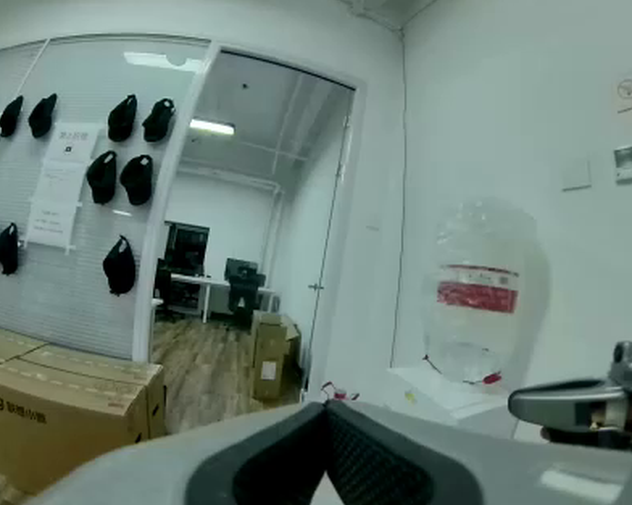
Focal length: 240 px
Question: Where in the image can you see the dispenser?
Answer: x=476, y=392

